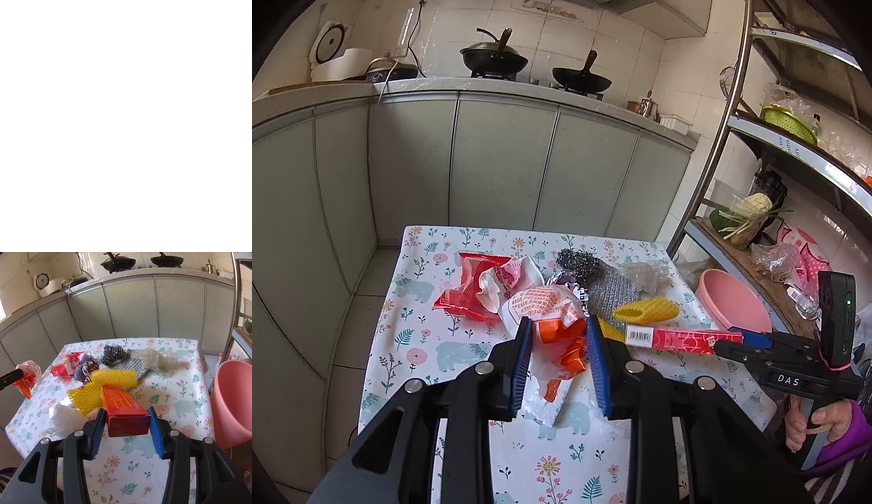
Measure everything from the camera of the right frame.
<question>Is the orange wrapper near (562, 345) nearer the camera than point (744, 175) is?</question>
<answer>yep</answer>
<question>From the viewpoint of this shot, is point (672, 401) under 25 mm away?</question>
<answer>nope</answer>
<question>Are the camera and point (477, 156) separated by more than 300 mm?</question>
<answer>yep</answer>
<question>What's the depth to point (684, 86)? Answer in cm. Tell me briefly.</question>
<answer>Point (684, 86) lies at roughly 101.4 cm from the camera.</answer>
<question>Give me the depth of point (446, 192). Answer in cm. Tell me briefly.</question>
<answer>The camera sees point (446, 192) at a depth of 88.8 cm.</answer>
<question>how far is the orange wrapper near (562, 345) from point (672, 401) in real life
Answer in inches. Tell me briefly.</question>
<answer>Point (672, 401) and the orange wrapper near (562, 345) sit about 2.6 in from each other.</answer>
